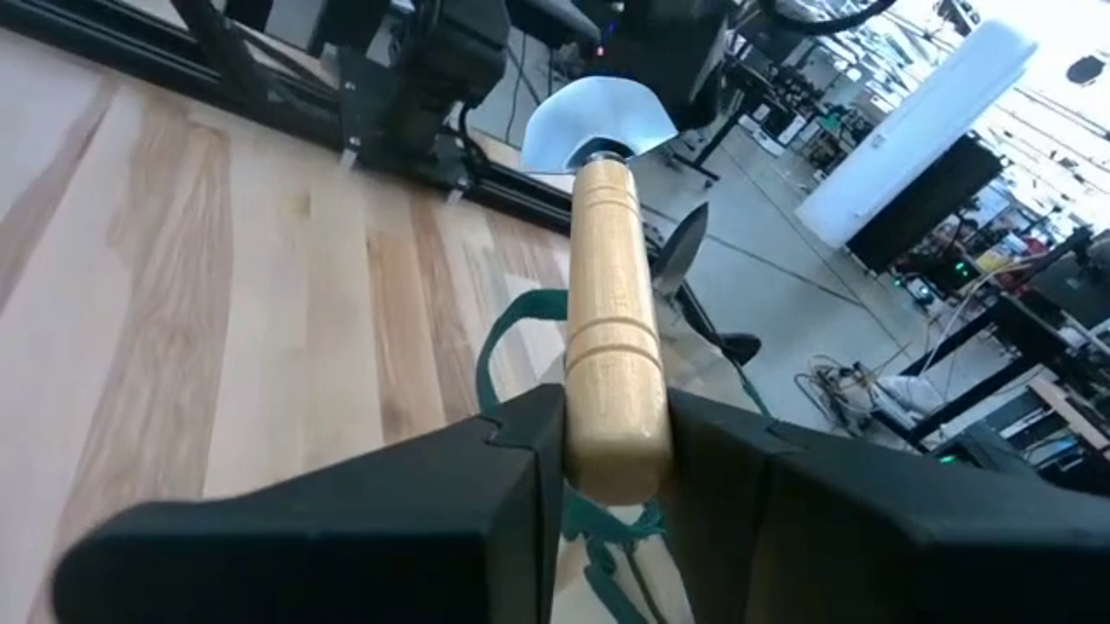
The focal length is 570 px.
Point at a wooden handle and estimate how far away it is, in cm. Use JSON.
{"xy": [618, 425], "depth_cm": 8.1}
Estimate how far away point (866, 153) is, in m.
4.687
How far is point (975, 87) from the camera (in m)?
4.157
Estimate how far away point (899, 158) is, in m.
4.535
